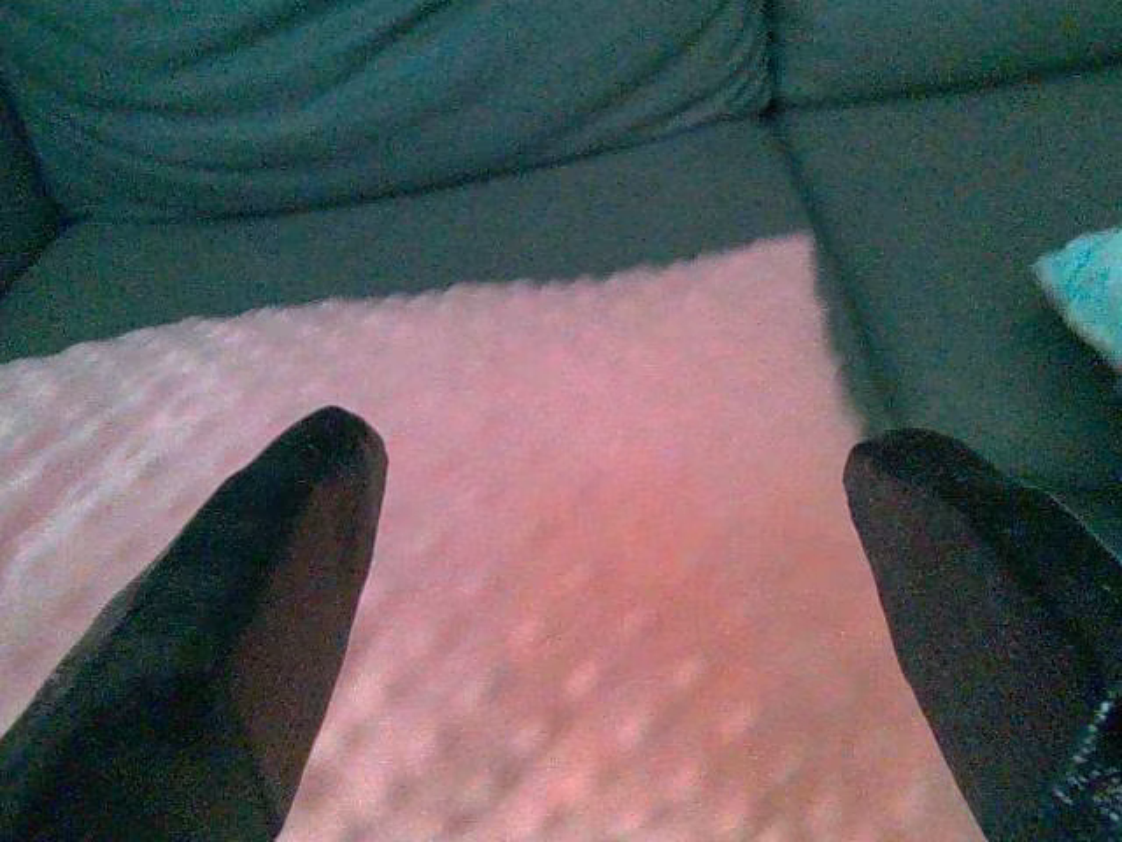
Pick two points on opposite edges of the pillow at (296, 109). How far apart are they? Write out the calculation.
Real size: about 44.6 cm
Edge pixels: (21, 109), (759, 109)
Apparent size = 759 - 21 = 738 px
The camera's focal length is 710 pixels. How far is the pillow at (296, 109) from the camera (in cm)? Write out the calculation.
Depth = focal length * real size / apparent size = 710 * 44.6 / 738 = 42.9 cm
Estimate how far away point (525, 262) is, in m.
0.372
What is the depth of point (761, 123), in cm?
44.5
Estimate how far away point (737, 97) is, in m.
0.446
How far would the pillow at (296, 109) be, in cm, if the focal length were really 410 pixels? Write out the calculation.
Depth = focal length * real size / apparent size = 410 * 44.6 / 738 = 24.8 cm
